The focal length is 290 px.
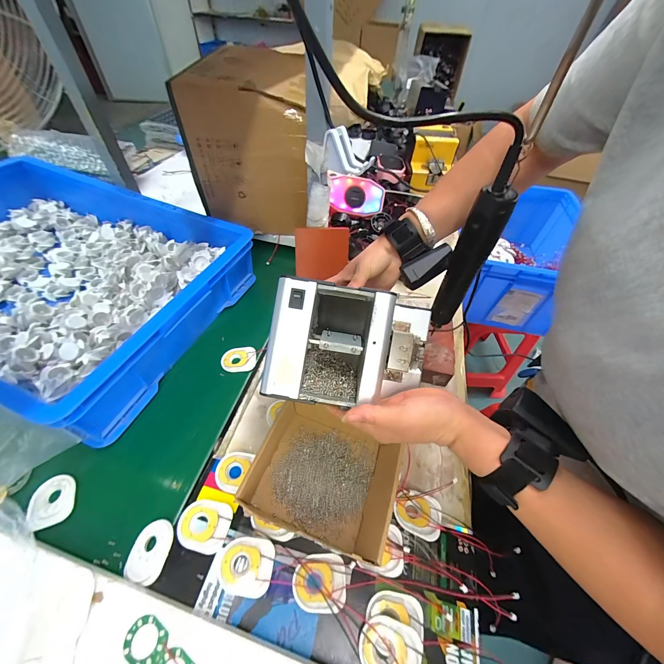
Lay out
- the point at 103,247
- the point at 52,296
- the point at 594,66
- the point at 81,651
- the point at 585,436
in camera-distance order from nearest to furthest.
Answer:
the point at 585,436 < the point at 594,66 < the point at 81,651 < the point at 52,296 < the point at 103,247

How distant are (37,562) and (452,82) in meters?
2.301

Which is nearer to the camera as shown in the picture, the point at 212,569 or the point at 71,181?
the point at 212,569

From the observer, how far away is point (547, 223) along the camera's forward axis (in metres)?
1.016

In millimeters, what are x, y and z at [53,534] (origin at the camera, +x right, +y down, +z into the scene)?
(-332, 241, 340)

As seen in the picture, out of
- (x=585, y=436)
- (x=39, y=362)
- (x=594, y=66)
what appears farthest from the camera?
(x=39, y=362)

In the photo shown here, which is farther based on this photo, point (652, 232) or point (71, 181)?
point (71, 181)

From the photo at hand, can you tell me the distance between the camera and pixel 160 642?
262 mm

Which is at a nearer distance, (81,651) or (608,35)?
(608,35)

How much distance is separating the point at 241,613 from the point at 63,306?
56.0 cm

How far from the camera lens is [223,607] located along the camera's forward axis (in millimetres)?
301

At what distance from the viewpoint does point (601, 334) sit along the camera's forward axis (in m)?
0.190

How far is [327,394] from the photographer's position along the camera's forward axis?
308mm

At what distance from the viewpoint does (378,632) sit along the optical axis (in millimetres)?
284

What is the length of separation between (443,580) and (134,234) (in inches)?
31.84

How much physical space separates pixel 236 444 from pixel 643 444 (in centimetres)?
40.1

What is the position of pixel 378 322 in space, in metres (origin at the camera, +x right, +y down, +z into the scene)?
(0.047, -0.009, 0.288)

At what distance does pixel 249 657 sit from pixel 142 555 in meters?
0.156

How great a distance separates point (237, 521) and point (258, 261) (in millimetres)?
527

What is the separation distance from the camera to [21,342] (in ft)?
1.475

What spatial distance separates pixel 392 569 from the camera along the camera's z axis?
322 mm

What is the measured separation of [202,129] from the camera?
0.520 meters

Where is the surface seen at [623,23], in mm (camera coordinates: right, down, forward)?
(202, -214, 198)
